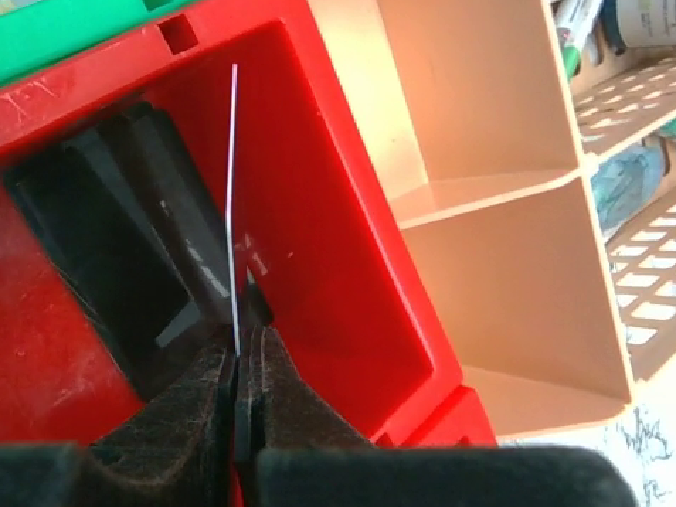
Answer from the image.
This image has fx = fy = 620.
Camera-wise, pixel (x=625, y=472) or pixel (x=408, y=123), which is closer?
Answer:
Pixel (x=408, y=123)
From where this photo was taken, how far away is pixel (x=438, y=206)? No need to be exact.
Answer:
20 centimetres
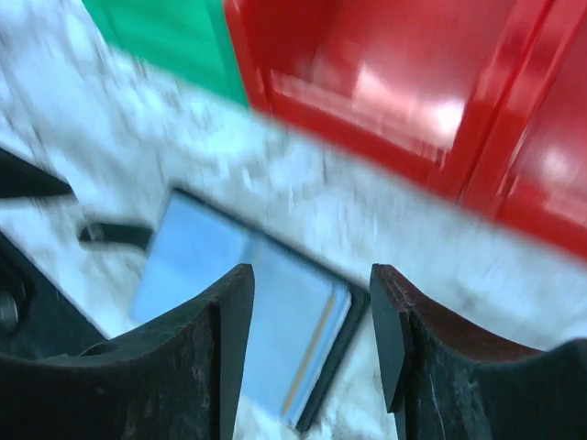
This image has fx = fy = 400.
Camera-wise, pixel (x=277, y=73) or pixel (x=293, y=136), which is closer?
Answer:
Pixel (x=277, y=73)
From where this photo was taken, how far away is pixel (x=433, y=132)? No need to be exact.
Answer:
20 centimetres
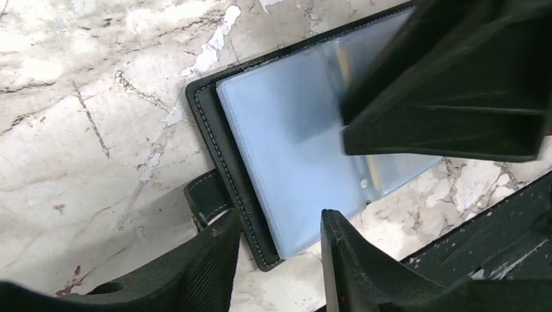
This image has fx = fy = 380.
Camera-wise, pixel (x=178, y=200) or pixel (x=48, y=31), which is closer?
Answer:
Pixel (x=48, y=31)
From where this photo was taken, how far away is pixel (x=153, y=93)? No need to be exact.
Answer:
17 centimetres
